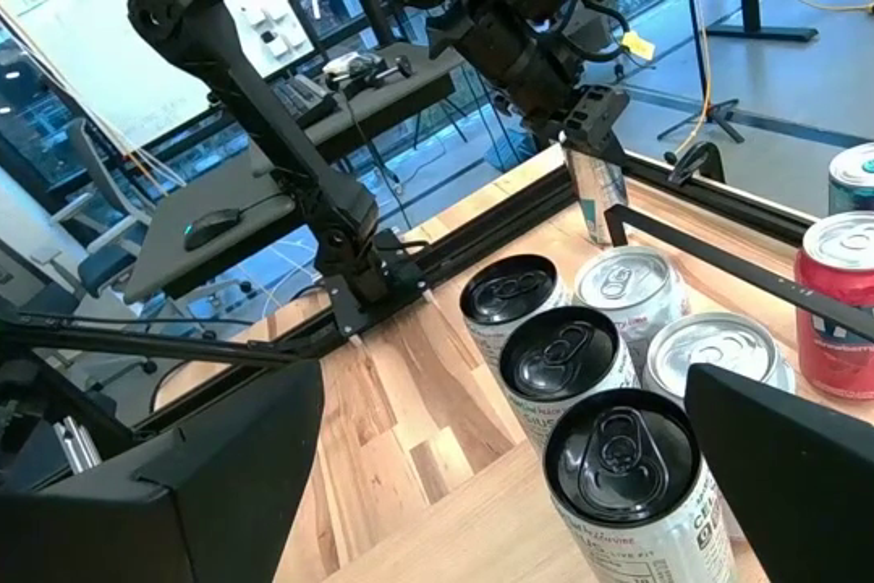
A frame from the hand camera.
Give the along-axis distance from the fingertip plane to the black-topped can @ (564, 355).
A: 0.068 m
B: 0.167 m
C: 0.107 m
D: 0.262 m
C

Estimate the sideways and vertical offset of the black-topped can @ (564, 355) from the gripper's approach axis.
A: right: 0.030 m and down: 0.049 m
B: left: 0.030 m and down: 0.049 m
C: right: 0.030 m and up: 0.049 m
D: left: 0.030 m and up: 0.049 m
A

